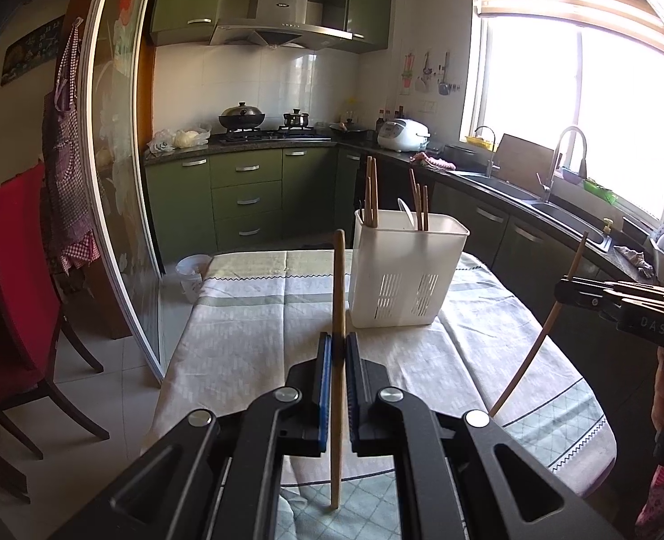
Operator: Could you tell me how far apart the spot at pixel (x=399, y=152) and the spot at pixel (x=179, y=207) really are (feet)?
Robot: 4.4 feet
Operator: Could you tell me how far apart the spot at pixel (x=330, y=169) and the spot at pixel (x=265, y=221) really are (feet)?
Robot: 1.9 feet
Operator: Could you tell me how far apart the spot at pixel (x=508, y=135) and the spot at pixel (x=407, y=256) really are (feet)?
Robot: 4.9 feet
Operator: Distance from camera to the spot at pixel (x=330, y=169) minus distance to the spot at pixel (x=399, y=152): what is it (feet)?
Robot: 1.2 feet
